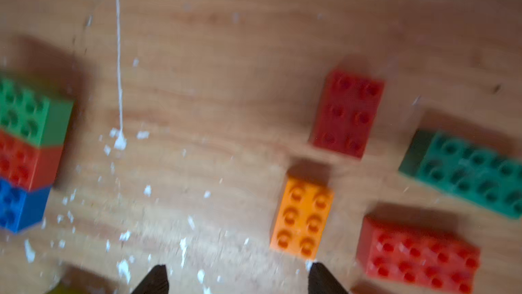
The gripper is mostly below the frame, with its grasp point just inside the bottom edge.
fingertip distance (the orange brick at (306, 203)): 7.6 cm
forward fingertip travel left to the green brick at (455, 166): 5.9 cm
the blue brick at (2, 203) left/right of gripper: Left
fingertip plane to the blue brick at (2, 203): 6.5 cm
